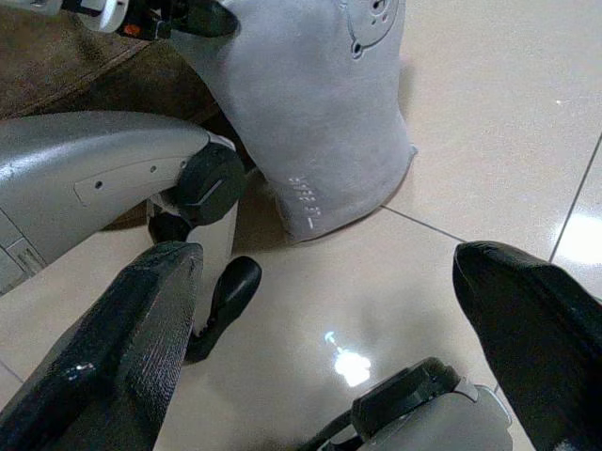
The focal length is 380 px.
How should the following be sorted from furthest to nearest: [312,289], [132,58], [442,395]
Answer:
[312,289]
[132,58]
[442,395]

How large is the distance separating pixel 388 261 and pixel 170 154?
1.324 ft

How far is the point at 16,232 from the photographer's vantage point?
0.232 metres

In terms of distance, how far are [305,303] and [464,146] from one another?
1.223 feet

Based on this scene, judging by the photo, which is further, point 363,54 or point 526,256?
point 363,54

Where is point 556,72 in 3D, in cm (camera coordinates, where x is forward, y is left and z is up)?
(64.2, -43.1, 25.6)

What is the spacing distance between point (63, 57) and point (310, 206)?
1.059 ft

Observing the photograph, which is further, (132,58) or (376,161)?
(376,161)

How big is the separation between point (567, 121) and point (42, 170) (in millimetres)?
713

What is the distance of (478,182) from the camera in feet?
2.018

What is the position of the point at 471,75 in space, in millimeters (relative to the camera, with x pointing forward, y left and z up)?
(671, -302, 262)

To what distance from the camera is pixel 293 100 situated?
370mm

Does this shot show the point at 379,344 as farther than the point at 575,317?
Yes

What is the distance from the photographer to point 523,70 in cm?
65.4

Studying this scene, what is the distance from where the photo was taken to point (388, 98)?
44.5cm

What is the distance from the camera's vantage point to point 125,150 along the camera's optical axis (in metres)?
0.281

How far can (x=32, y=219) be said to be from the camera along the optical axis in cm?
23.7

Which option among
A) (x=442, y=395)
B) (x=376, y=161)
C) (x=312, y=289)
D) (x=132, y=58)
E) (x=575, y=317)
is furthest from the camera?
(x=312, y=289)

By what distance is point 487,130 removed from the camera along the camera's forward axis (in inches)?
25.08

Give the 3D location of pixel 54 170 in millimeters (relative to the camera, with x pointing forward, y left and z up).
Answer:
(238, 154, 34)

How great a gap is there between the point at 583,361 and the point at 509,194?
0.607 m

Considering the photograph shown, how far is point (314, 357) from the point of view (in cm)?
59.8

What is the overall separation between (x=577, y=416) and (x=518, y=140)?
0.656 m
